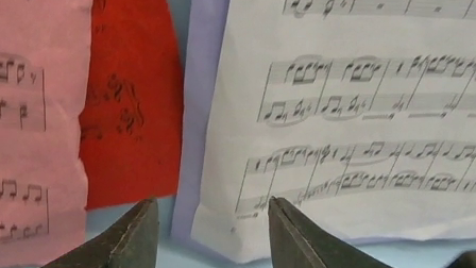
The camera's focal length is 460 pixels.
Is the white music sheet at 410,80 further left than the gripper is? Answer yes or no. Answer: no
